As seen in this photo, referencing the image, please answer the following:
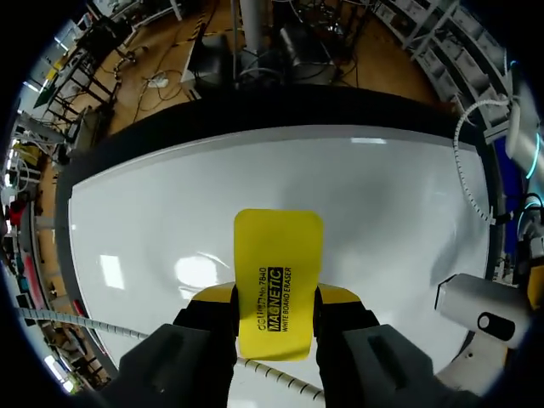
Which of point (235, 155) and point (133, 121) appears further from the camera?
point (133, 121)

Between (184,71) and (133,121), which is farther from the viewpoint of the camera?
(133,121)

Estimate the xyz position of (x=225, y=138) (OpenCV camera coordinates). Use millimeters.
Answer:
(-54, -75, 176)

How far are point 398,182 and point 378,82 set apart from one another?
1.390 m

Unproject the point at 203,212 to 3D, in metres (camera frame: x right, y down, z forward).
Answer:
(-0.074, 0.004, 0.172)

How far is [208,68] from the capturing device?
65.0cm

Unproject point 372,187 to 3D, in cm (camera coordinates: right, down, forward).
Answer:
(10.5, -2.3, 17.6)

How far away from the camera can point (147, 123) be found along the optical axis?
0.180 metres

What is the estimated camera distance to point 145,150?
0.177m

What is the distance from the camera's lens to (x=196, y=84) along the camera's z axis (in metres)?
0.684

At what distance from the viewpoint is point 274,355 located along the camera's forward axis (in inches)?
3.40

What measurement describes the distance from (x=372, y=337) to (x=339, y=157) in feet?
0.553

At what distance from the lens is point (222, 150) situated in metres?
0.176

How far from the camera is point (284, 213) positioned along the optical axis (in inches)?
3.61

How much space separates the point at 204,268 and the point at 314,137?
180 millimetres

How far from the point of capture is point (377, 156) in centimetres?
17.8

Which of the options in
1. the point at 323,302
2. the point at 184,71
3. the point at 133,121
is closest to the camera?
the point at 323,302

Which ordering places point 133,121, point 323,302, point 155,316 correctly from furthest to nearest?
point 133,121 > point 155,316 > point 323,302

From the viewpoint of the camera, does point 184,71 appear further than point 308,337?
Yes

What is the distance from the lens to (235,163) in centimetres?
17.5

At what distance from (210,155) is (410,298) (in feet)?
1.010

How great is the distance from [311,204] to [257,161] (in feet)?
0.225

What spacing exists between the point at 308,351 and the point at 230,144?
0.638ft
